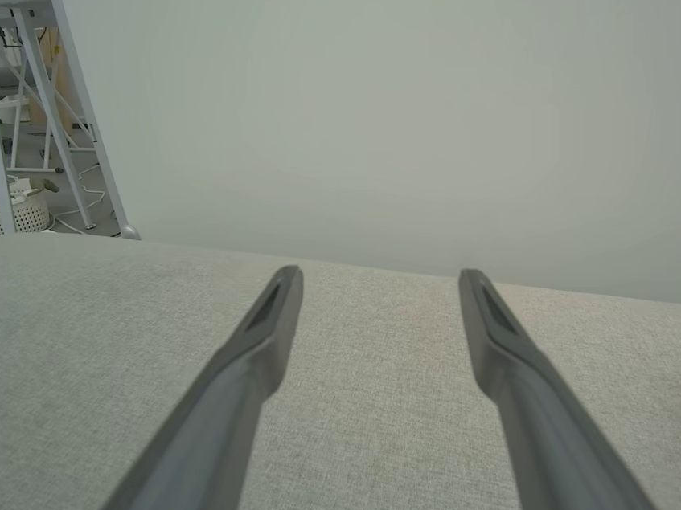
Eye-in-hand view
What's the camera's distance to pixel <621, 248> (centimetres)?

53.8 cm

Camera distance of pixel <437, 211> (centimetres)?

60.7 cm

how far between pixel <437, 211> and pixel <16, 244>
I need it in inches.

23.2 in

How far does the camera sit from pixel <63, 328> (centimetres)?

35.6 cm

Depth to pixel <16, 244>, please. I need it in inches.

21.2 in

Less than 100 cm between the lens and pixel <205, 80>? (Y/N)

Y

